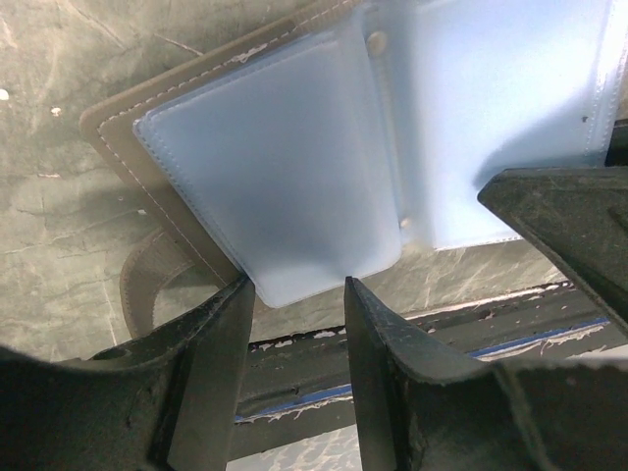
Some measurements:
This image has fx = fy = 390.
**Which one is less deep in the scene, the point at (368, 221) or the blue pocket at (286, 167)? Return JSON.**
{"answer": "blue pocket at (286, 167)"}

**What's the camera's distance to the point at (412, 302)? In inches, please. No need to be exact. Return JSON.**
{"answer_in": 8}

**Does the gap between the lens and the point at (582, 179) exceed 8 inches? Return JSON.**
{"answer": false}

**From where this photo was taken, how far away is the point at (545, 148)? In inches, please. No need to be exact. Return JSON.**
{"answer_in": 5}

**distance camera the point at (387, 114)
In inches, please. No need to be exact. Return JSON.**
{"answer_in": 5}

**the point at (222, 29) or the point at (501, 278) nearer to camera
Return JSON.**
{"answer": "point at (222, 29)"}

**what's the real distance the point at (545, 148) to the blue pocket at (286, 167)
In inches, please. No need to be exact. Return JSON.**
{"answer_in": 3}

**Please compute the straight-line distance between the point at (501, 278) and the point at (222, 29). In inches, please. No need to be exact. Return JSON.**
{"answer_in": 8}

